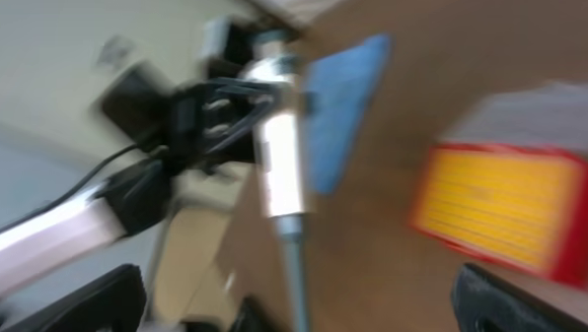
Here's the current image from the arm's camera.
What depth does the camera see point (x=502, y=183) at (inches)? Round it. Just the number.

10

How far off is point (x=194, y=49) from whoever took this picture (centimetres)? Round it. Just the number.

174

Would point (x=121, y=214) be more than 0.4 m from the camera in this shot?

No.

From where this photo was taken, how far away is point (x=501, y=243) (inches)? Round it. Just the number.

9

